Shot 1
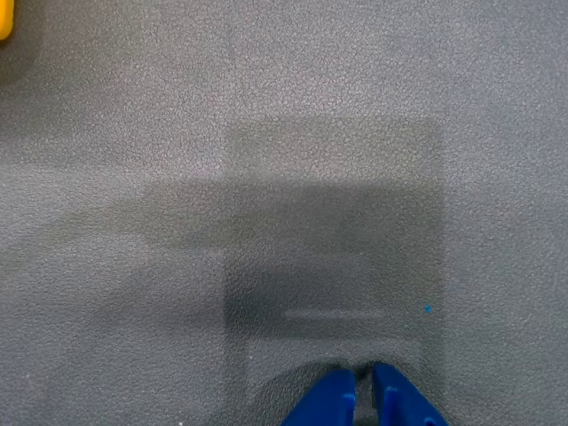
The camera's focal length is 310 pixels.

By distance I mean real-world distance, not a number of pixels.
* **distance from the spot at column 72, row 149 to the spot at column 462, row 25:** 14.0 cm
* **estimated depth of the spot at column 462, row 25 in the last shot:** 10.4 cm
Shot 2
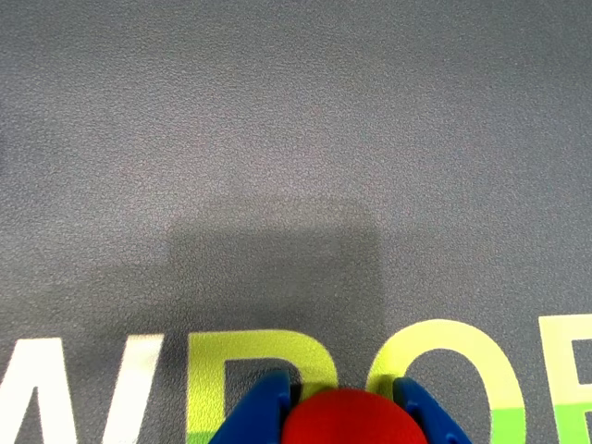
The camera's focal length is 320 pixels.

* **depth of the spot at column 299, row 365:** 10.8 cm
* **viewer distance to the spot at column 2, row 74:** 12.2 cm
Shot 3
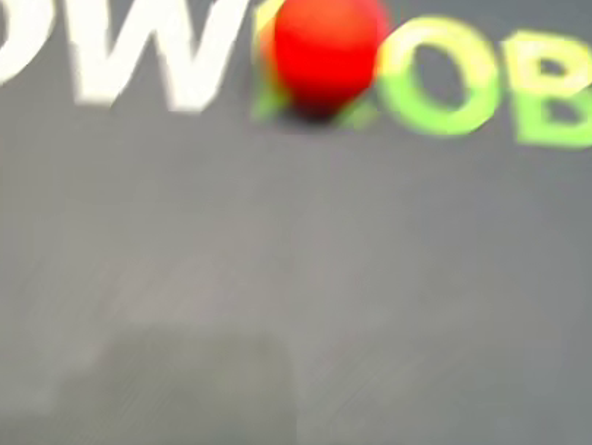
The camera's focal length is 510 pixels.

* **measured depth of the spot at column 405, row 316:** 15.4 cm
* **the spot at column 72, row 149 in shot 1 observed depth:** 10.6 cm
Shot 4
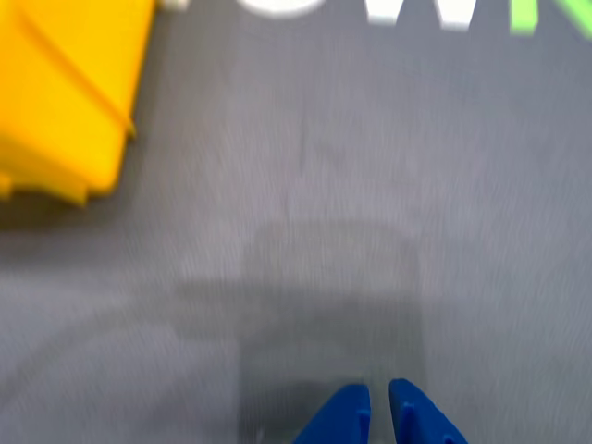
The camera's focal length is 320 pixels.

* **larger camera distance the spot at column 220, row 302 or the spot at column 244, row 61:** The spot at column 244, row 61
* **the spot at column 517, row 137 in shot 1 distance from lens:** 10.2 cm
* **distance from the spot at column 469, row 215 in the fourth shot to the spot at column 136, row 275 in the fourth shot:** 14.7 cm
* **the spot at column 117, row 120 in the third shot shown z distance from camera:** 15.9 cm
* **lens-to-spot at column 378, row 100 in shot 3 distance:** 17.3 cm
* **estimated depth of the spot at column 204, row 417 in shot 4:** 12.4 cm
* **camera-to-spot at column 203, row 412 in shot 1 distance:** 10.3 cm
